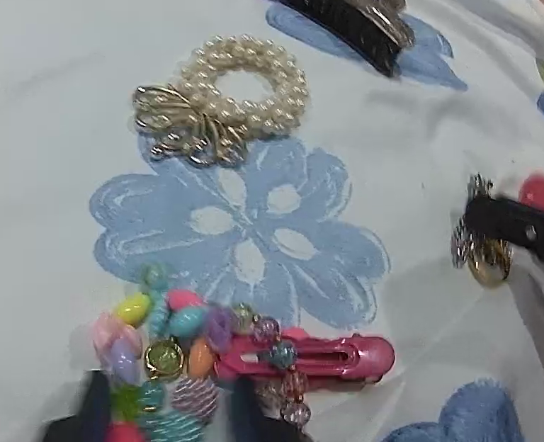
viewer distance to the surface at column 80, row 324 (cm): 11.7
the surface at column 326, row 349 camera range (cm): 13.2
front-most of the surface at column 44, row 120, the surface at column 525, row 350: surface at column 44, row 120
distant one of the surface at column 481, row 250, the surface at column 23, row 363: surface at column 481, row 250
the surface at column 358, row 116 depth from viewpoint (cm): 21.6
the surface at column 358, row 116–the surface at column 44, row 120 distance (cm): 14.7
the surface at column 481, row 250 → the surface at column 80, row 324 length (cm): 18.4
